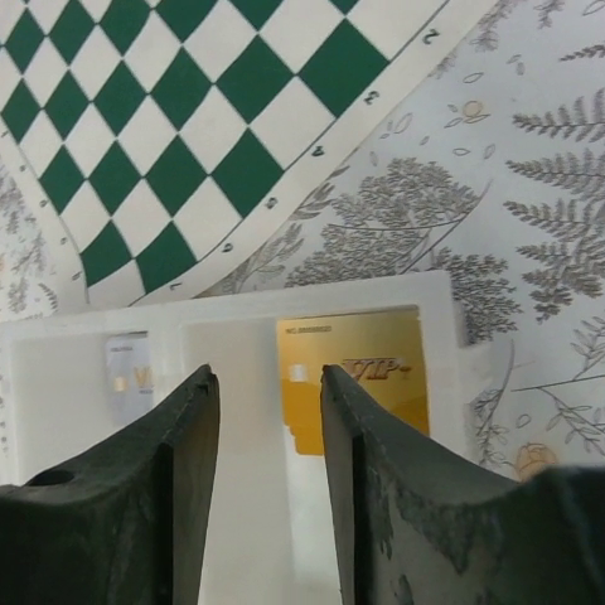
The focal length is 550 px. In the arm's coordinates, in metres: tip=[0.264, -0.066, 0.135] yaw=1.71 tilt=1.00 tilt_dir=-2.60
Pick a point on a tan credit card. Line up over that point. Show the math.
Tan credit card: pixel (362, 340)
Spot straight below the gripper: (402, 350)
Offset right in the image: about -0.020 m
Offset up in the image: about 0.004 m
Image right, in the arm's axes = (cos(yaw), sin(yaw)) = (cos(1.71), sin(1.71)) = (-0.139, 0.990)
Image up, in the arm's axes = (-sin(yaw), cos(yaw)) = (-0.990, -0.139)
Move = offset right * image right + offset up * image up = -0.020 * (-0.139, 0.990) + 0.004 * (-0.990, -0.139) = (-0.001, -0.020) m
Target = tip + move = (0.264, -0.066) + (-0.001, -0.020) = (0.263, -0.086) m
Length of the move = sqrt((-0.001)^2 + (-0.020)^2) = 0.02002 m
Lined up to begin with (within 0.02 m)? 0.02002 >= 0.02, so no
